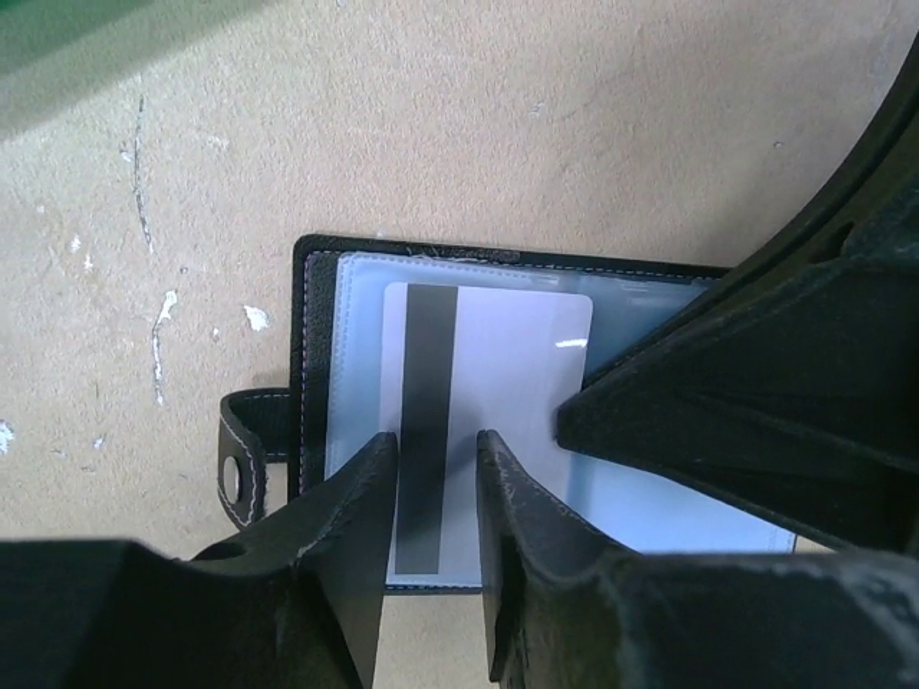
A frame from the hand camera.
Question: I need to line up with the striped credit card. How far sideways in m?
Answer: right: 0.011 m

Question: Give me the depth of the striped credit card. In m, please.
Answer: 0.151 m

